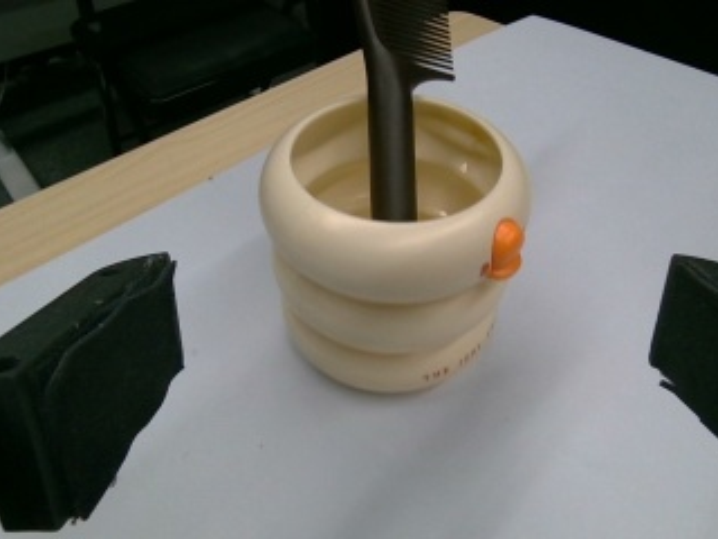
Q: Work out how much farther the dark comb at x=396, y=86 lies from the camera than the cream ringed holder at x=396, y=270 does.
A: 1.0 inches
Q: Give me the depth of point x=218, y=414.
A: 8.5 inches
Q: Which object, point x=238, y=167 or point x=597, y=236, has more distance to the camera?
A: Point x=238, y=167
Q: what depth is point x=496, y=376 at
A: 8.9 inches
